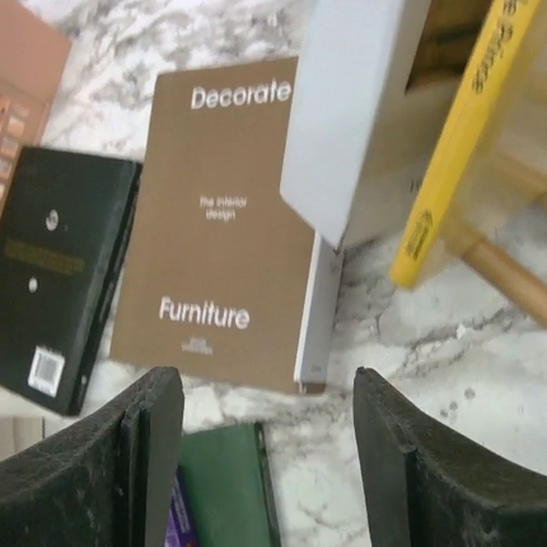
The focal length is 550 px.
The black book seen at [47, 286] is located 37.9 cm from the end effector's fingertips.
